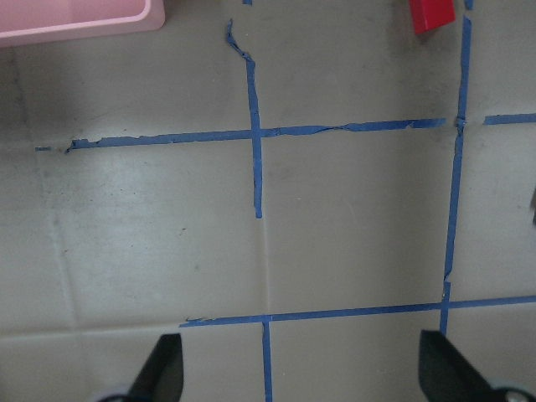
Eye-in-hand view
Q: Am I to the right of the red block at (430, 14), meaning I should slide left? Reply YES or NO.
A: NO
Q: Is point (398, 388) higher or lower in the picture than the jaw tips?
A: Point (398, 388) is lower in the picture.
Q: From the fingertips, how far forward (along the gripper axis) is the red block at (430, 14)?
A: About 252 millimetres along the axis.
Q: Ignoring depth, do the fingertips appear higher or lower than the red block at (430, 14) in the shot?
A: The fingertips are lower in the shot.
